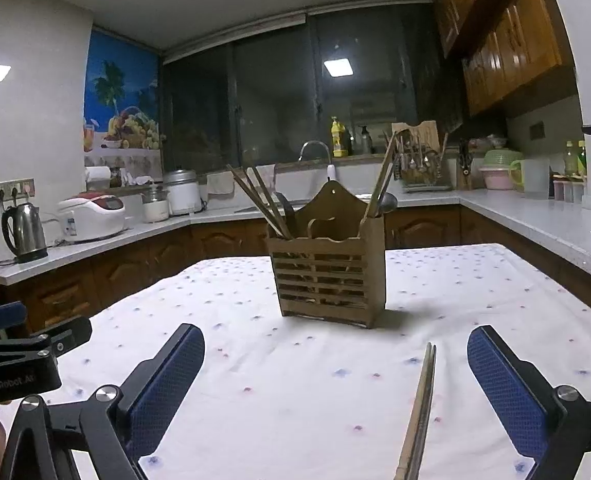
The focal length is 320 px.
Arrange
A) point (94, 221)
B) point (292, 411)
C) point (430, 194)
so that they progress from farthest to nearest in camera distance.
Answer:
point (430, 194), point (94, 221), point (292, 411)

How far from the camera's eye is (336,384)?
0.274 meters

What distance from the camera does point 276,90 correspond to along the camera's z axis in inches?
84.27

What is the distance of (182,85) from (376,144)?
1683mm

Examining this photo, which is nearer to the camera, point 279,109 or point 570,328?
point 570,328

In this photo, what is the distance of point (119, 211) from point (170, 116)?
1.452 metres

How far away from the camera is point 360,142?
192.3 cm

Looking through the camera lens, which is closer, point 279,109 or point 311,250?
point 311,250

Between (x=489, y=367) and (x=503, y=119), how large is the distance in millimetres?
2228

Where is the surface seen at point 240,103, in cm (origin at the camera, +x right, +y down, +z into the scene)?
(-43.6, -102.9, 223.7)

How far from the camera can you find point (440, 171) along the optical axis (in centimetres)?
160.4

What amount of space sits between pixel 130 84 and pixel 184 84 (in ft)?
1.607

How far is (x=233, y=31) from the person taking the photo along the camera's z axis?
209.0 cm

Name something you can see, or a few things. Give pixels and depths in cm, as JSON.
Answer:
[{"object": "loose chopsticks", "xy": [411, 437], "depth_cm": 18.7}, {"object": "desk", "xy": [558, 333], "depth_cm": 24.5}, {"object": "wooden holder", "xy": [329, 274], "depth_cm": 39.1}]

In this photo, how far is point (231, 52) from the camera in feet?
7.109

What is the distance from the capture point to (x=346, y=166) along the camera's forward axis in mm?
1913

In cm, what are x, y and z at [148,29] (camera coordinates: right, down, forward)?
(-119.0, -158.5, 185.0)

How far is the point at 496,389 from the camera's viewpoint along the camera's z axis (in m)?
0.077
